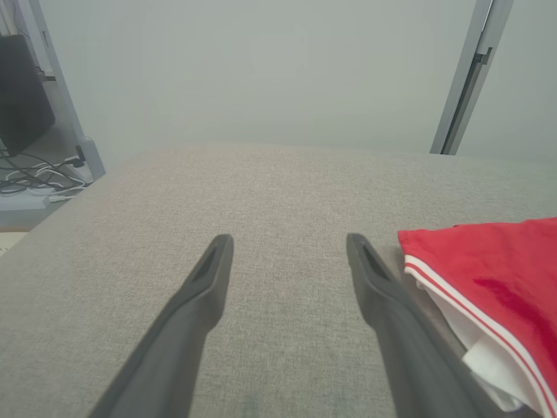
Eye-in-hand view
Please report the distance between the lens and point 529,111. (Unit: centimetres) Round it. Answer: 61 cm.
which one closer to camera, point 284,159 or point 471,31? Answer: Closer: point 284,159
Which has the larger depth value, point 541,50 or point 163,322? Answer: Point 541,50 is deeper.
How far off is point 231,85 from whoever took this picture? (Unit: centimetres) Round it. Answer: I'd say 68 cm.
Point 13,261 is how far from the camera? (Unit: centimetres) Round it. Answer: It's 26 cm away.
Straight-line distance, point 471,31 to point 163,322? (Unit: centimetres) Round it. Answer: About 75 cm.
